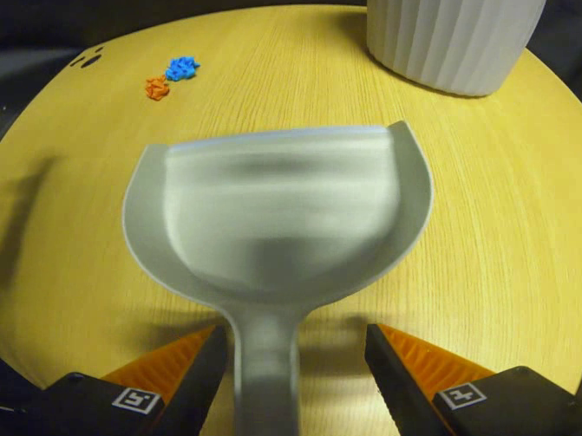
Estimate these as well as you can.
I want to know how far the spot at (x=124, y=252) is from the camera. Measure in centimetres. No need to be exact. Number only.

18

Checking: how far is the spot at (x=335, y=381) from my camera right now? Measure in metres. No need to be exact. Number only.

0.13

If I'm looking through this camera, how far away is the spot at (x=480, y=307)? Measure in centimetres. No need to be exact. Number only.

14

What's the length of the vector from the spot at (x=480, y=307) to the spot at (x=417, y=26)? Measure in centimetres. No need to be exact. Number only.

26

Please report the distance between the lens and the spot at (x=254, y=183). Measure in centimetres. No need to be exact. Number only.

19

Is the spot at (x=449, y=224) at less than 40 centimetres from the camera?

yep

